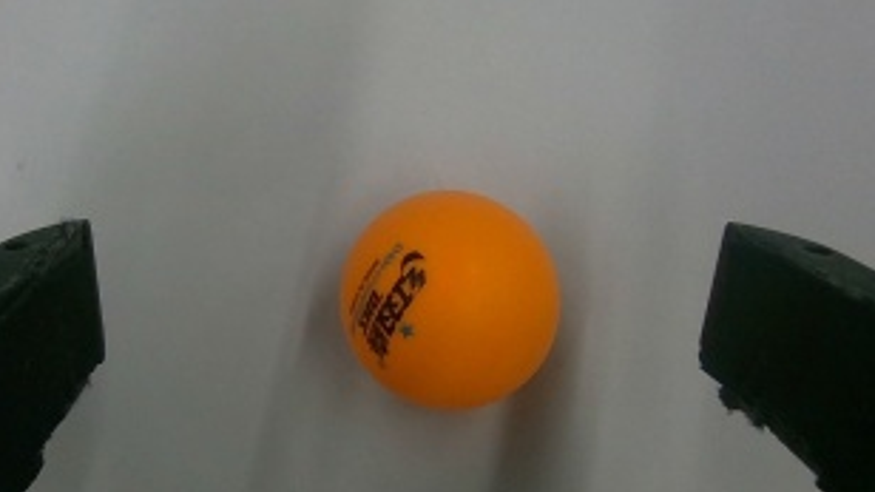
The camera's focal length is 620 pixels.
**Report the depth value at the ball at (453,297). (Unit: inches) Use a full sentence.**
In camera coordinates, the ball at (453,297) has a depth of 4.1 in.

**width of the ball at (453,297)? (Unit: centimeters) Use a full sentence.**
From the image, the width of the ball at (453,297) is estimated at 4.0 cm.

